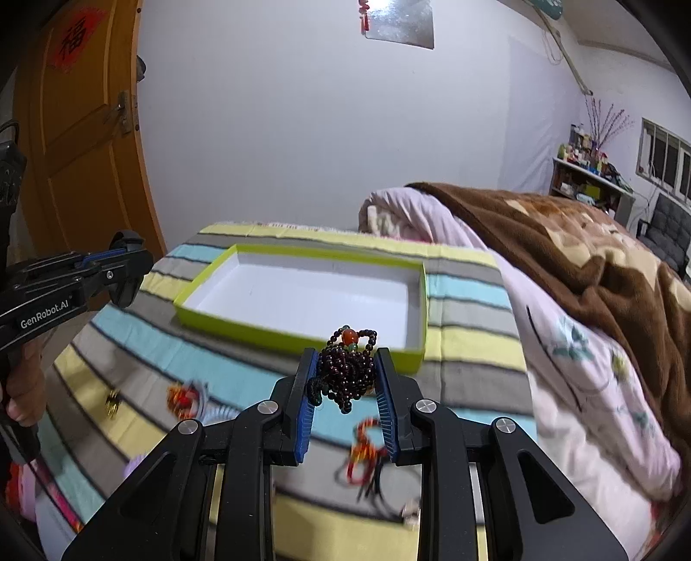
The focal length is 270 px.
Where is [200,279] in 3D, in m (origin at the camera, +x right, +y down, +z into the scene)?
(-0.189, -0.014, 0.315)

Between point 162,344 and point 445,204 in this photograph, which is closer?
point 162,344

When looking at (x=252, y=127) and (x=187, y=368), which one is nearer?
(x=187, y=368)

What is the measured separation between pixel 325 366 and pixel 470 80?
1761 mm

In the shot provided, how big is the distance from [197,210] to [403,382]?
1.437 meters

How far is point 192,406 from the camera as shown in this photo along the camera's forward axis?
19.2 cm

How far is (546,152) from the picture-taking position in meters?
1.447

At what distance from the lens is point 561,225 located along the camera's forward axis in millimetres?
613

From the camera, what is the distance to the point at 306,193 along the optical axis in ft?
4.298

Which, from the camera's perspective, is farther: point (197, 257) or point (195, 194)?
point (195, 194)

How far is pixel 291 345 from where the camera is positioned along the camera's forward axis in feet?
0.804

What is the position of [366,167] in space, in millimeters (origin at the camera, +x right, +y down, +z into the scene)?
(117, -647, 1296)

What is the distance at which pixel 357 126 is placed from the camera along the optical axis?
115.3cm

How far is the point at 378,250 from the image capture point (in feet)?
1.384

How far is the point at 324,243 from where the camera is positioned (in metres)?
0.441

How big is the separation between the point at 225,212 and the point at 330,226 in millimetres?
582

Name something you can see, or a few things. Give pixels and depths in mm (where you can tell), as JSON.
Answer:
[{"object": "dark red bead bracelet", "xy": [346, 373]}, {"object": "white floor", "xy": [306, 298], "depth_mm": 324}]

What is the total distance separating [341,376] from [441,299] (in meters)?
0.244
